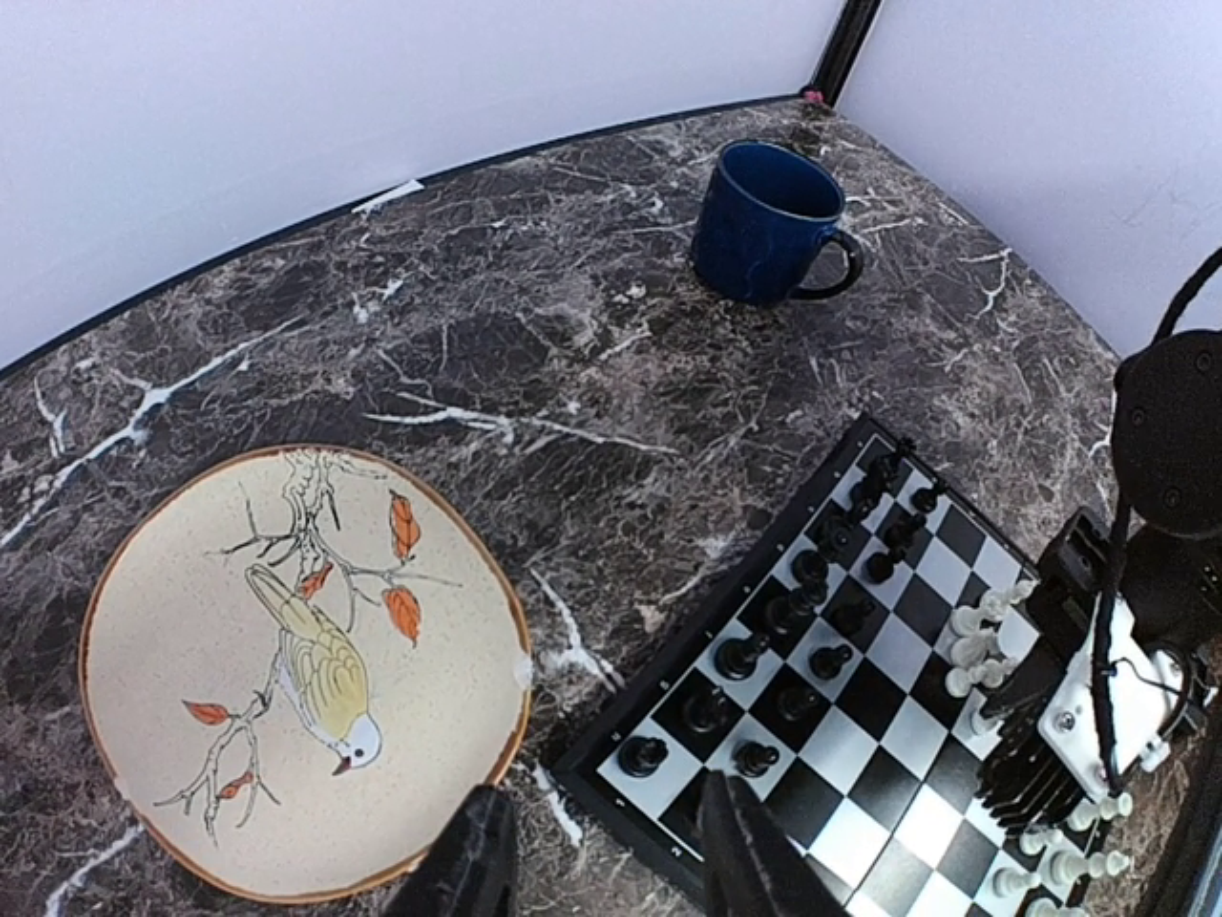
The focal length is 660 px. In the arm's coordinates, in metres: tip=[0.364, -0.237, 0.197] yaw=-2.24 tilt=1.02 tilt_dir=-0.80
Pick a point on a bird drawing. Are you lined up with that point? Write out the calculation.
Bird drawing: pixel (319, 667)
Spot straight below the gripper: (523, 835)
Error right in the image: about -0.091 m
Error up in the image: about 0.065 m
Image right, in the arm's axes = (cos(yaw), sin(yaw)) = (cos(-2.24), sin(-2.24)) = (-0.620, -0.784)
Image up, in the arm's axes = (-sin(yaw), cos(yaw)) = (0.784, -0.620)
Move = error right * image right + error up * image up = -0.091 * (-0.620, -0.784) + 0.065 * (0.784, -0.620) = (0.107, 0.031) m
Goal = tip + move = (0.364, -0.237) + (0.107, 0.031) = (0.471, -0.206) m
Length of the move = sqrt(0.107^2 + 0.031^2) = 0.111 m
Lined up (within 0.02 m)? 0.111 >= 0.02, so no
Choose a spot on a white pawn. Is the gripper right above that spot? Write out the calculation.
White pawn: pixel (1007, 879)
Spot straight below the gripper: (523, 835)
Error right in the image: about 0.233 m
Error up in the image: about -0.050 m
Image right, in the arm's axes = (cos(yaw), sin(yaw)) = (cos(-2.24), sin(-2.24)) = (-0.620, -0.784)
Image up, in the arm's axes = (-sin(yaw), cos(yaw)) = (0.784, -0.620)
Move = error right * image right + error up * image up = 0.233 * (-0.620, -0.784) + (-0.050) * (0.784, -0.620) = (-0.184, -0.152) m
Goal = tip + move = (0.364, -0.237) + (-0.184, -0.152) = (0.180, -0.389) m
Length of the move = sqrt((-0.184)^2 + (-0.152)^2) = 0.239 m
Lined up (within 0.02 m)? 0.239 >= 0.02, so no
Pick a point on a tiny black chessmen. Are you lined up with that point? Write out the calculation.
Tiny black chessmen: pixel (799, 686)
Spot straight below the gripper: (523, 835)
Error right in the image: about 0.123 m
Error up in the image: about 0.063 m
Image right, in the arm's axes = (cos(yaw), sin(yaw)) = (cos(-2.24), sin(-2.24)) = (-0.620, -0.784)
Image up, in the arm's axes = (-sin(yaw), cos(yaw)) = (0.784, -0.620)
Move = error right * image right + error up * image up = 0.123 * (-0.620, -0.784) + 0.063 * (0.784, -0.620) = (-0.027, -0.135) m
Goal = tip + move = (0.364, -0.237) + (-0.027, -0.135) = (0.337, -0.372) m
Length of the move = sqrt((-0.027)^2 + (-0.135)^2) = 0.138 m
Lined up (within 0.02 m)? 0.138 >= 0.02, so no
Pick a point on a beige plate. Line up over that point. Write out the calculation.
Beige plate: pixel (302, 621)
Spot straight below the gripper: (523, 835)
Error right in the image: about -0.102 m
Error up in the image: about 0.085 m
Image right, in the arm's axes = (cos(yaw), sin(yaw)) = (cos(-2.24), sin(-2.24)) = (-0.620, -0.784)
Image up, in the arm's axes = (-sin(yaw), cos(yaw)) = (0.784, -0.620)
Move = error right * image right + error up * image up = -0.102 * (-0.620, -0.784) + 0.085 * (0.784, -0.620) = (0.130, 0.027) m
Goal = tip + move = (0.364, -0.237) + (0.130, 0.027) = (0.494, -0.210) m
Length of the move = sqrt(0.130^2 + 0.027^2) = 0.133 m
Lined up already (within 0.02 m)? 0.133 >= 0.02, so no
